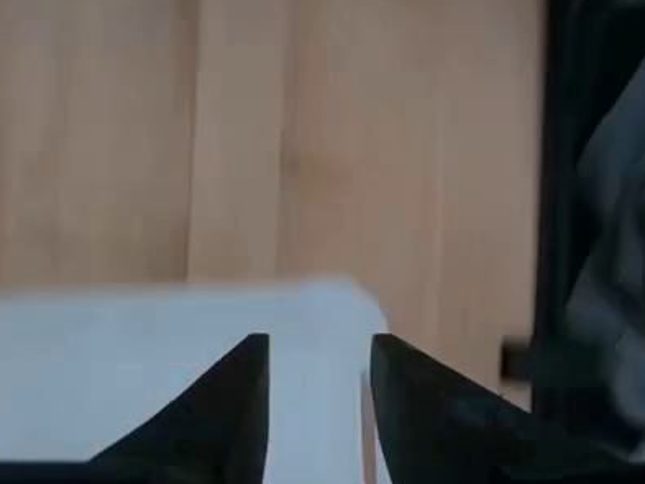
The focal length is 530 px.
1. Between the white basket located at (77, 369) and pixel (0, 442), what's the distance?
A: 2.0 inches
B: 1.0 inches
A
2. Pixel (120, 422) and pixel (406, 369): distance?
A: 8.9 inches
B: 16.0 inches
A
3. Roughly how far is pixel (639, 27) from pixel (378, 233) in the actual scene?
A: 7.8 inches
B: 3.9 inches
A
4. which of pixel (120, 422) and pixel (639, 27) does the camera see from farther away
A: pixel (639, 27)
B: pixel (120, 422)
A
5. From where this photo was taken, how far away is the white basket located at (77, 369)?
A: 2.5 inches
B: 10.2 inches
C: 5.0 inches
B
6. Tell me the distance between pixel (235, 102) and pixel (583, 30).
A: 2.3 inches
B: 8.1 inches
C: 4.3 inches
B
7. Is pixel (378, 233) less than 20 inches out from the lens?
A: Yes
B: No
A
8. Please tell me the depth of pixel (583, 30) as seen from the camera.
A: 59.1 inches
B: 35.4 inches
C: 21.2 inches
D: 12.7 inches
D
